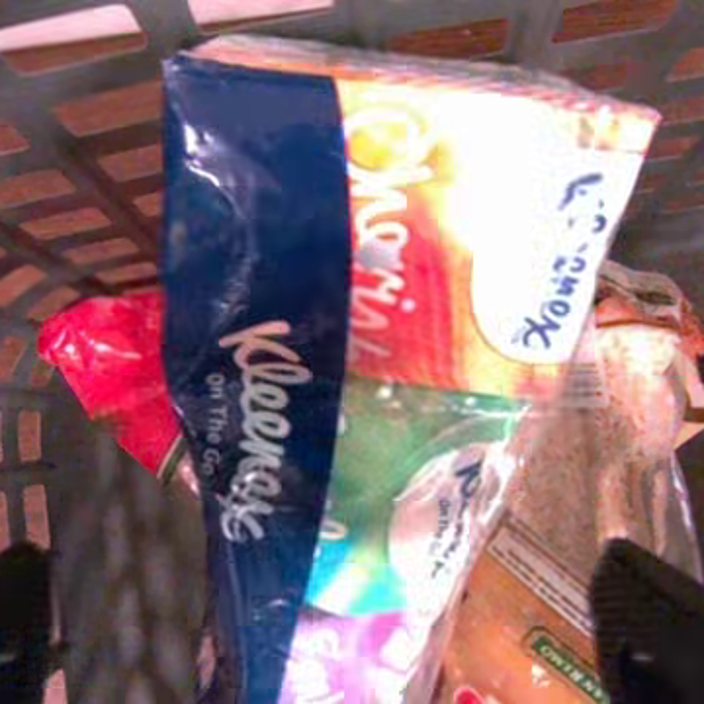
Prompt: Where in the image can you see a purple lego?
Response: No purple lego in view

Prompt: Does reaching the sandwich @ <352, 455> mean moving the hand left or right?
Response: Not in frame

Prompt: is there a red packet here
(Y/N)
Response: Y

